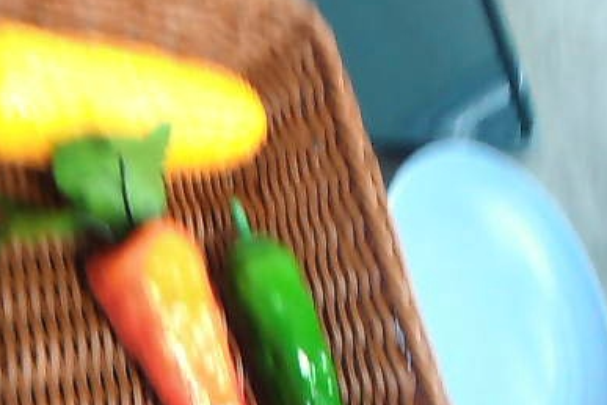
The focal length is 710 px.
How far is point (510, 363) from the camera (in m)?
0.414
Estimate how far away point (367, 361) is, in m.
0.290
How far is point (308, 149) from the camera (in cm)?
31.0
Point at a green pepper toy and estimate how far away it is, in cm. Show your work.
Position in the image: (286, 347)
Edges: (255, 376), (330, 353)
Size in pixels = √((330 − 255)² + (376 − 353)²) = 78 px
True size ≈ 3.2 cm
Distance = focal length × true size ÷ size in pixels = 710 × 3.2 ÷ 78 = 29.1 cm
